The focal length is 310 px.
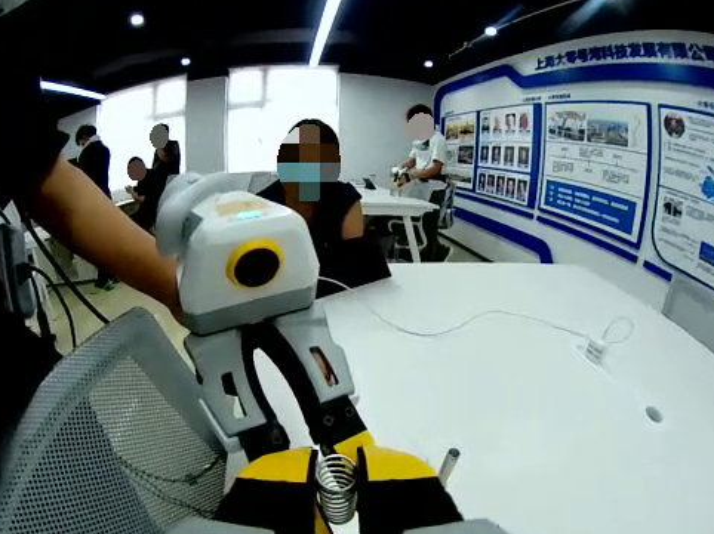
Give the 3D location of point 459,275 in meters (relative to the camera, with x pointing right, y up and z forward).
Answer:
(0.277, -0.020, 0.809)

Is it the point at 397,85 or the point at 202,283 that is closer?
the point at 202,283

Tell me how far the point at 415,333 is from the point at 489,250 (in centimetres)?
334.2

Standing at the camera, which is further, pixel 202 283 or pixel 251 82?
pixel 251 82

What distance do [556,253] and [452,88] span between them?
9.455ft

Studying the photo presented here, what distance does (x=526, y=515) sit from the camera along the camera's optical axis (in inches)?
7.45

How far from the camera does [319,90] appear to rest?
164.37 inches

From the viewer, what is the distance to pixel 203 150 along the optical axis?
4.046m

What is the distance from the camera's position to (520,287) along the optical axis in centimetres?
75.1

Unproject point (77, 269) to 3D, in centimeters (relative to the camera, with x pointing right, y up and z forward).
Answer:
(-323.8, 8.1, 256.2)

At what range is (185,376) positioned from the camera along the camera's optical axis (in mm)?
274

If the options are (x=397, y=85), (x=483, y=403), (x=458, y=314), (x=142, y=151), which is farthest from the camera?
(x=397, y=85)

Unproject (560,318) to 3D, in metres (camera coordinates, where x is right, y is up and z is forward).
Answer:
(0.459, -0.102, 0.587)

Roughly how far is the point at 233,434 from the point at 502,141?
11.982 feet

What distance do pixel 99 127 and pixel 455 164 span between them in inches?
218.76

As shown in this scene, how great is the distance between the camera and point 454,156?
4.077 m

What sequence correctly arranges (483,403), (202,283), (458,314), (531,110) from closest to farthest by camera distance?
(202,283) < (483,403) < (458,314) < (531,110)

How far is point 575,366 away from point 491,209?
330.4 cm

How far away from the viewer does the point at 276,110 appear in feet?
13.551

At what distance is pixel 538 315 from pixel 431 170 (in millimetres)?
2145

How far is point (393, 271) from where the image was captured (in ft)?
2.649

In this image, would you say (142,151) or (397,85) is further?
(397,85)

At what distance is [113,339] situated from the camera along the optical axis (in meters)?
0.203
